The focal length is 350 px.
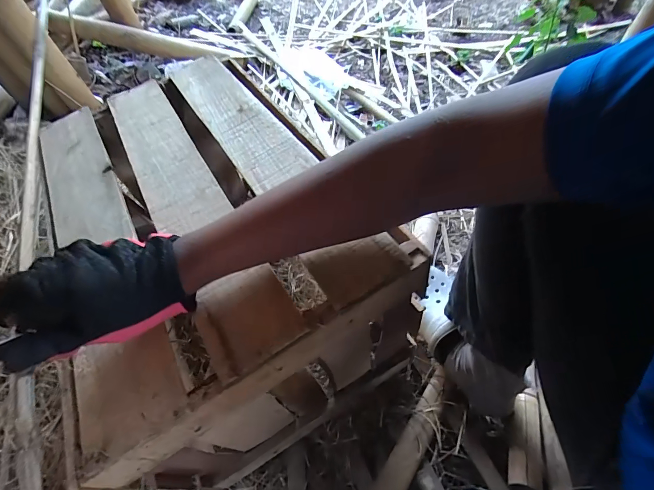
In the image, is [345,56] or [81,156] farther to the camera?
[345,56]

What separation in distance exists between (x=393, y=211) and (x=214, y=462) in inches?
17.62

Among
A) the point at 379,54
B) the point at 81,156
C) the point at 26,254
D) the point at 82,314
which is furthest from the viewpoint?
the point at 379,54

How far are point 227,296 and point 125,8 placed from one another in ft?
6.219

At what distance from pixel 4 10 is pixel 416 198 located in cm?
130.3

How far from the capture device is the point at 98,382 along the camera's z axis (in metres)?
0.317

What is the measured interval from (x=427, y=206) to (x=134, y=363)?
12.28 inches

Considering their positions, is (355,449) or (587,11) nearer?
(355,449)

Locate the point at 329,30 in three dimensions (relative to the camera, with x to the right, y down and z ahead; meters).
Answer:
(0.013, -0.970, 1.592)

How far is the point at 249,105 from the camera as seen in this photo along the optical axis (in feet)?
1.821

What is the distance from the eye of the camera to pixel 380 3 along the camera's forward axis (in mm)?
1724

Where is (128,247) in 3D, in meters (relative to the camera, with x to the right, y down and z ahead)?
(-0.181, 0.003, 0.313)

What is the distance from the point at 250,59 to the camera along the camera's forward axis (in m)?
1.472

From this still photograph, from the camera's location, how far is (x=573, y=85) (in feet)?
0.722

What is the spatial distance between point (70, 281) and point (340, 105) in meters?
1.122

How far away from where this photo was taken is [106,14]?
1.591 m

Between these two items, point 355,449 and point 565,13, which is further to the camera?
point 565,13

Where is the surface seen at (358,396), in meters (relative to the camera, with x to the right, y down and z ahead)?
(0.054, 0.259, 0.584)

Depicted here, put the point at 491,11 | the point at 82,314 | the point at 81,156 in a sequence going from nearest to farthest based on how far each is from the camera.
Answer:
1. the point at 82,314
2. the point at 81,156
3. the point at 491,11

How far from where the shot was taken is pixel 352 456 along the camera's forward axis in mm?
553

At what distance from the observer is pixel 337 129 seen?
1.152 metres

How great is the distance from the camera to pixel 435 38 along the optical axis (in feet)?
4.946

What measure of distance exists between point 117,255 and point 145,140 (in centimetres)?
30.7
